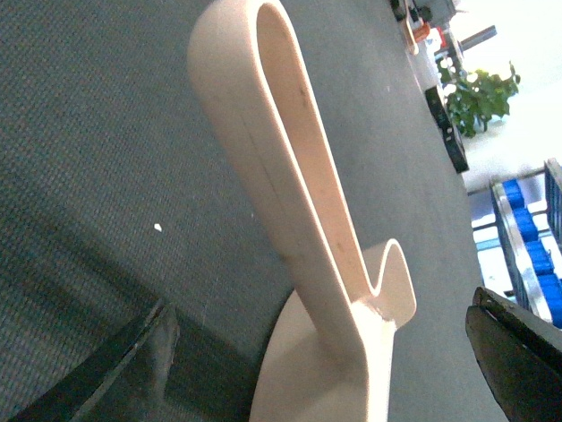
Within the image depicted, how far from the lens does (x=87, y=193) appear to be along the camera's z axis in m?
0.134

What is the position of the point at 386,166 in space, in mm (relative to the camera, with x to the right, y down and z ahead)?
(152, -65, 512)

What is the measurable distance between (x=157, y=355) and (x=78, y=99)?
0.108m

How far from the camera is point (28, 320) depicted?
10.6cm

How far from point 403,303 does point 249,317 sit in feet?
0.430

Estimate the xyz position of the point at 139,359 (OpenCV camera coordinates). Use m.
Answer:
(-0.033, 0.035, 0.083)

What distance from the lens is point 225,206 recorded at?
197 mm

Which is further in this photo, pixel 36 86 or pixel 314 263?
pixel 36 86

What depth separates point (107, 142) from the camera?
14.9 cm

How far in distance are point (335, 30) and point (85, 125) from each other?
1.551ft

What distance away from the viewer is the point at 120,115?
0.159 metres

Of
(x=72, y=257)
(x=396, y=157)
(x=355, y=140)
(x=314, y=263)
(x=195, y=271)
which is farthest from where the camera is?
(x=396, y=157)

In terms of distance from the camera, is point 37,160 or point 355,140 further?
point 355,140

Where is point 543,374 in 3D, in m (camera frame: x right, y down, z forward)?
(0.054, 0.034, 0.071)

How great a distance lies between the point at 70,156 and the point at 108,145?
18 mm

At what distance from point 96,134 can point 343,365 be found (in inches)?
5.34

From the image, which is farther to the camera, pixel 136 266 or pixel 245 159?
pixel 136 266

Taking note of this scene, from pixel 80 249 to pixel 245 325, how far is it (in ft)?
0.289

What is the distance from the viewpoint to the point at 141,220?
14.9 cm

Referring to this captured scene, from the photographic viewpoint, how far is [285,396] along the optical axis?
0.485 ft

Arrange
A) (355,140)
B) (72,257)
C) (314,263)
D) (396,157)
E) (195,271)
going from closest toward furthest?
(314,263) < (72,257) < (195,271) < (355,140) < (396,157)

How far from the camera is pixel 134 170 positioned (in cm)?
15.5

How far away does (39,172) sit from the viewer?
12.2 cm
